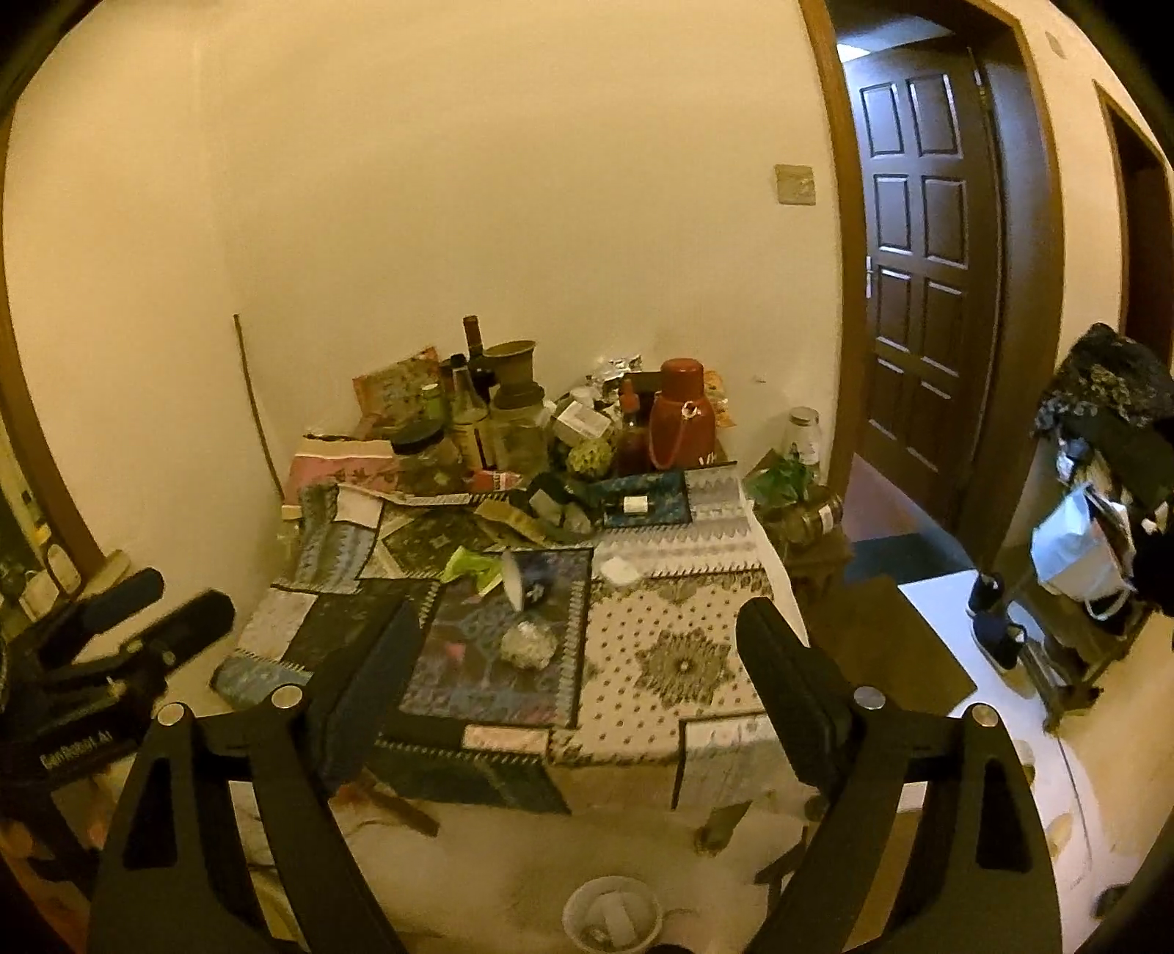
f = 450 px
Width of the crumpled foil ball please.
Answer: 0.057 m
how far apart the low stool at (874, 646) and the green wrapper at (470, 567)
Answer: 0.699 m
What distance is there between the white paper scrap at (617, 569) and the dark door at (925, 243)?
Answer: 1.668 m
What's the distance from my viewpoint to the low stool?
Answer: 0.641 m
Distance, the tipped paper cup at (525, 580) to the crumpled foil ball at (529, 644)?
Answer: 0.080 m
